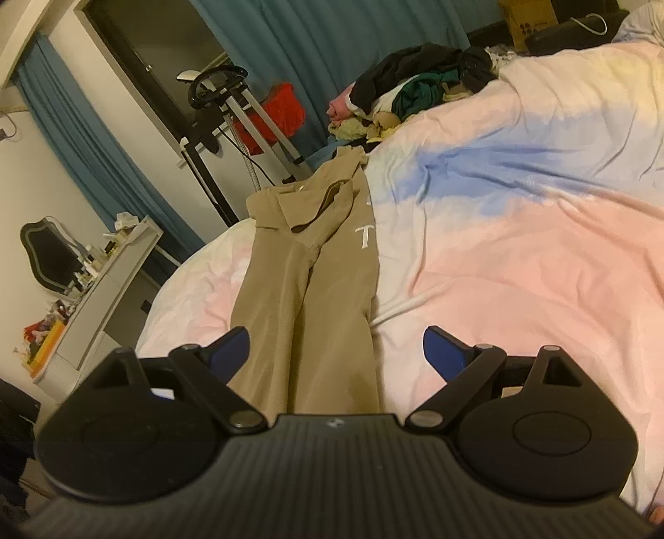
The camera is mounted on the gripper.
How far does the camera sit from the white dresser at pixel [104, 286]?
45 inches
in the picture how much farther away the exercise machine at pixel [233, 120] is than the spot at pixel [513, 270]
32 inches
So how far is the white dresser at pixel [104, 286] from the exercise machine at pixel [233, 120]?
38 inches
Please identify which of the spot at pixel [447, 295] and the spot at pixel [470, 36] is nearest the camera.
the spot at pixel [447, 295]
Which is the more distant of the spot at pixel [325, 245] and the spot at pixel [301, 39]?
the spot at pixel [301, 39]
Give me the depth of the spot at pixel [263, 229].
21 inches
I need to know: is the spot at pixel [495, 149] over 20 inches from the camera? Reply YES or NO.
NO
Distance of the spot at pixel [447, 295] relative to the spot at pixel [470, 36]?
63 inches
